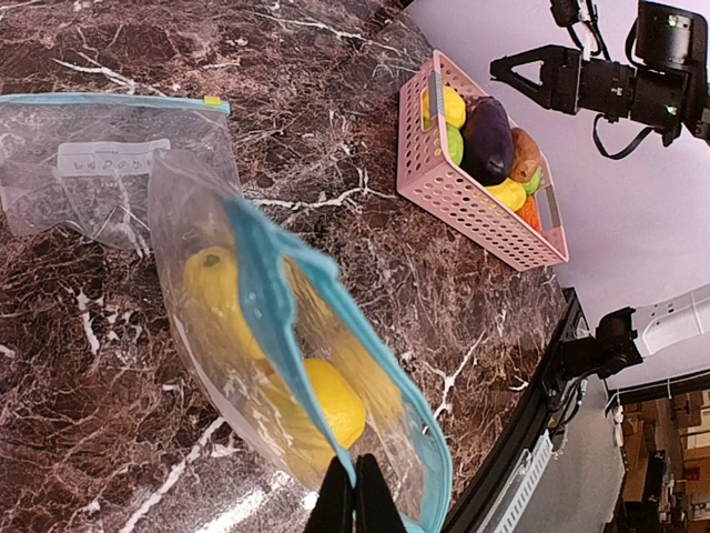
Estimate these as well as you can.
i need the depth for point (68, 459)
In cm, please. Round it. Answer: 16 cm.
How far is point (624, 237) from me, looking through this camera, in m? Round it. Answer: 0.59 m.
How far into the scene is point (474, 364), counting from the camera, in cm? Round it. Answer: 41 cm.
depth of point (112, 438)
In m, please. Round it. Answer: 0.18 m.
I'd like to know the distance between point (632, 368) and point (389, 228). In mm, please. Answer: 697 mm.
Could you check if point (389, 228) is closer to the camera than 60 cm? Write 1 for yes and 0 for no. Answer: 1
